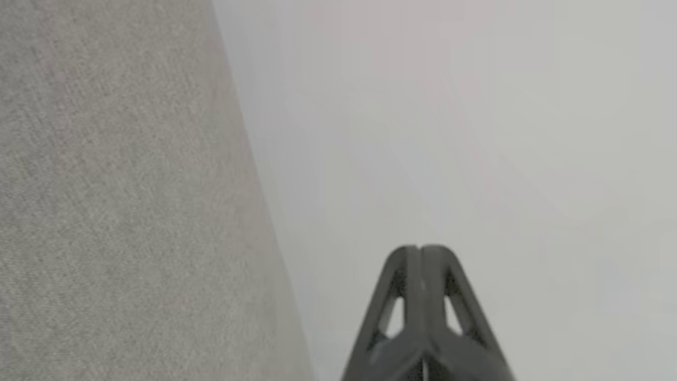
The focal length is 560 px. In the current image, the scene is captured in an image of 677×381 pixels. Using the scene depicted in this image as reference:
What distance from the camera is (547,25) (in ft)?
1.662

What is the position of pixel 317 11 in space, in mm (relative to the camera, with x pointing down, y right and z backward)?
(-174, -20, -549)

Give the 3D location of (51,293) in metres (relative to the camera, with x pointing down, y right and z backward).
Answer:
(0.036, -0.100, -0.215)

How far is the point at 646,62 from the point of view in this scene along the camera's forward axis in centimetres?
49.9

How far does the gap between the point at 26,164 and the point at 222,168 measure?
0.165 metres

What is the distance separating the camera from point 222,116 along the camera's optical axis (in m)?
0.384

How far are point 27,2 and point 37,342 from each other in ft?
0.392

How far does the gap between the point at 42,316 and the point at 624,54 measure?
50.4 cm

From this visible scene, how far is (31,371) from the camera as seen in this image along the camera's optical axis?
0.671 ft

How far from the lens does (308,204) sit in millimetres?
686

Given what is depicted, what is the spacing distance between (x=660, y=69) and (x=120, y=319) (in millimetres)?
500

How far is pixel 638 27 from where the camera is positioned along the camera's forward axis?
19.07 inches

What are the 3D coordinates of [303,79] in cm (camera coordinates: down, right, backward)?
(-11.7, -3.5, -59.2)

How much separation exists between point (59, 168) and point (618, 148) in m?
0.517

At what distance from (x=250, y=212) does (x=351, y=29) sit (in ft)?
0.766

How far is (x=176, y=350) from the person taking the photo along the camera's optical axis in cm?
29.1

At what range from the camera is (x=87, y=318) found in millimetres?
231

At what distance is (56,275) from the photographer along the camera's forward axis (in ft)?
0.714
